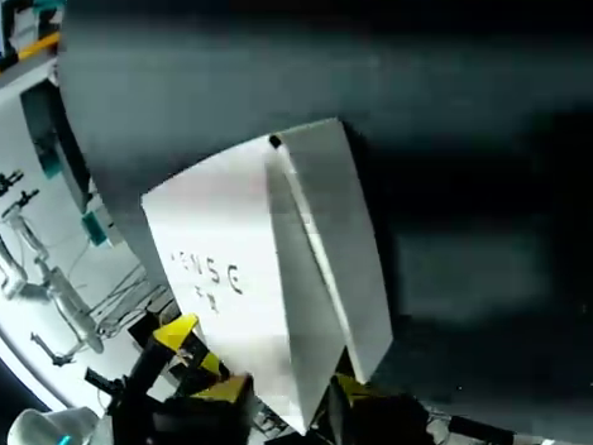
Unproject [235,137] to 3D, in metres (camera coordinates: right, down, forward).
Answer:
(-0.037, -0.055, 0.159)

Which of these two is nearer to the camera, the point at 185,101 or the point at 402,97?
the point at 402,97

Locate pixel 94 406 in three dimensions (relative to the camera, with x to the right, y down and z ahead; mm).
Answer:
(-2465, 2045, 1879)

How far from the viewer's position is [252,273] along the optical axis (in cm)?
10.8

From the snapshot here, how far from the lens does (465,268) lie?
104 mm

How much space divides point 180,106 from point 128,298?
1832 millimetres

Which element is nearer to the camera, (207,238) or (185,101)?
(207,238)

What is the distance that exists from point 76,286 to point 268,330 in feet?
10.37

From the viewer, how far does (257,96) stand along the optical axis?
0.13 meters

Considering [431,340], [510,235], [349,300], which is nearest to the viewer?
[510,235]

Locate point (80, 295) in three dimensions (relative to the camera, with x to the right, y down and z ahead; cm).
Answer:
(-239.5, 66.4, 212.6)

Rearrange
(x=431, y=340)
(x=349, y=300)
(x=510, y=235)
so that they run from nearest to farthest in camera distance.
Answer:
(x=510, y=235)
(x=349, y=300)
(x=431, y=340)

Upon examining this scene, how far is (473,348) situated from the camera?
0.381ft

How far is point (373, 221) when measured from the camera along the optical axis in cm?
12.8

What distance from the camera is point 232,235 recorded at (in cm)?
11.4

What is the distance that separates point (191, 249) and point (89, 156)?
22.29 inches

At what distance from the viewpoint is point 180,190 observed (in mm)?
150

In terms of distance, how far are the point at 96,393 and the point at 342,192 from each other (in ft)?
11.77

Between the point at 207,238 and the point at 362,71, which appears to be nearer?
the point at 362,71

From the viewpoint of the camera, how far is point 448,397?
148 mm

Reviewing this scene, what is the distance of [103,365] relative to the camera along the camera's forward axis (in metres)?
2.13

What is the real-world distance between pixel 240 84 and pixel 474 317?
177 mm

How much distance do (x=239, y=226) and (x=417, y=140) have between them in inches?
3.17
